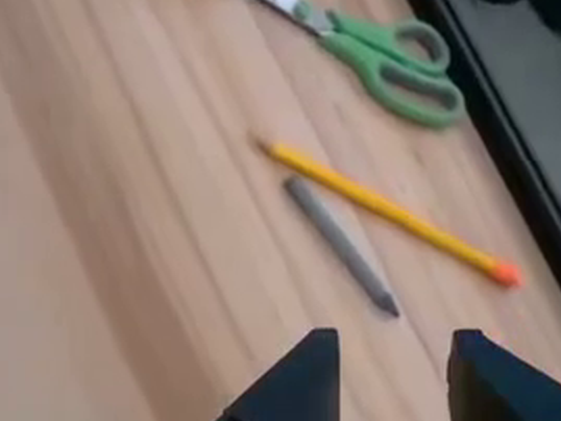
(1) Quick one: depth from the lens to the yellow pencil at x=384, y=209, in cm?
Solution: 36.3
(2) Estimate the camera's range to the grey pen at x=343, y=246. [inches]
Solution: 13.4
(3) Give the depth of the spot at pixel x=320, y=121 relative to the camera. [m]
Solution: 0.373
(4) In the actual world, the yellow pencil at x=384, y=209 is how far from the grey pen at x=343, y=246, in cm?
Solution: 3.9
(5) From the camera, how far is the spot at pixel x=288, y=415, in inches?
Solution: 2.9
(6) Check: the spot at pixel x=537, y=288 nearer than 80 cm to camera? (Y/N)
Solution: Y
